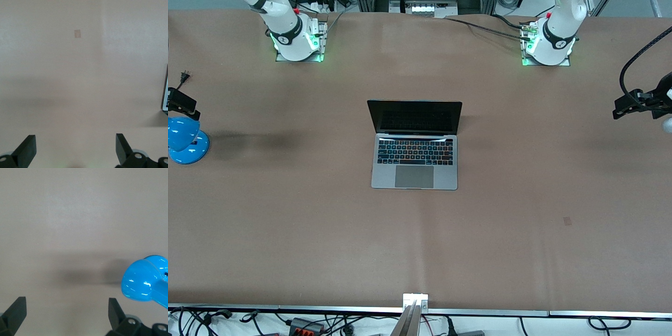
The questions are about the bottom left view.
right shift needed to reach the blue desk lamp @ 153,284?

yes

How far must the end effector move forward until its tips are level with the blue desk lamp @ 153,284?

approx. 15.2 cm

